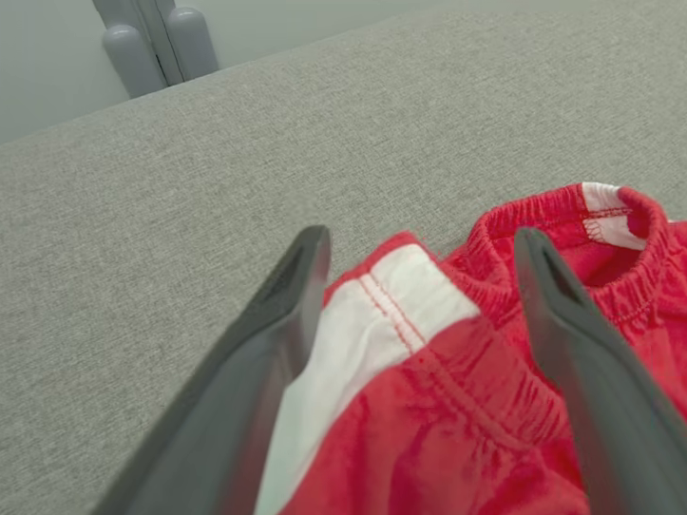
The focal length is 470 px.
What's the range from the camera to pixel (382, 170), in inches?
Maybe 9.6 in.
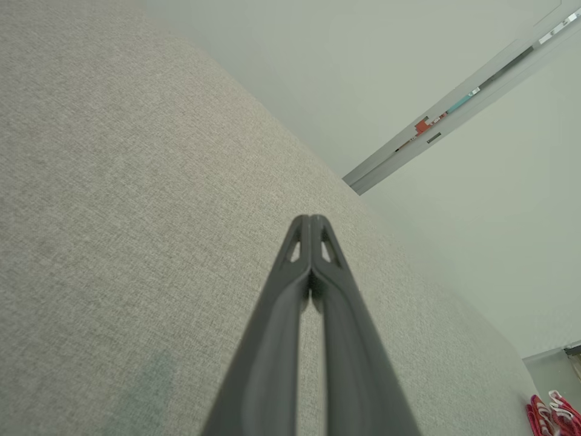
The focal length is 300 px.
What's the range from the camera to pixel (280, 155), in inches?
Maybe 13.9 in.
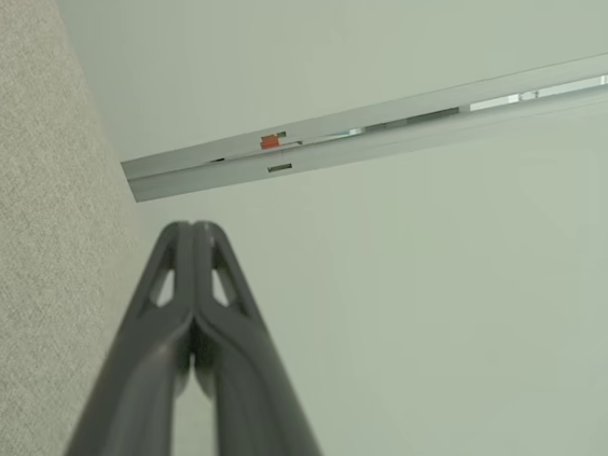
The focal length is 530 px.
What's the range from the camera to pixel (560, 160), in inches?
Maybe 32.2 in.
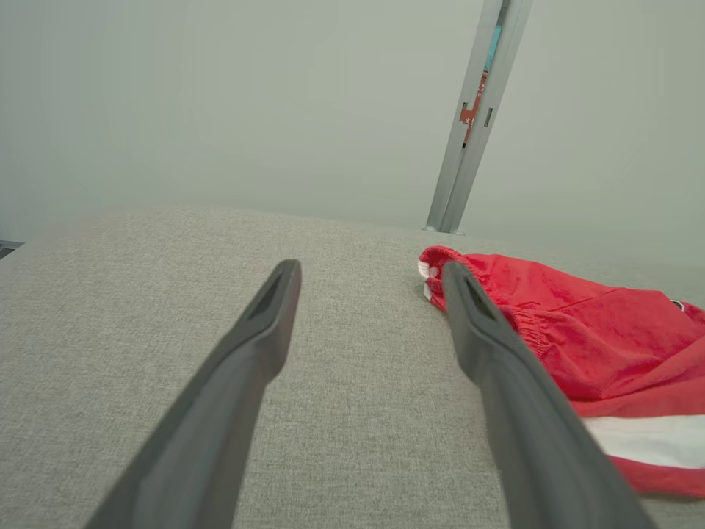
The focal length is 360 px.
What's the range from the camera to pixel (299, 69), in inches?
Maybe 24.6 in.
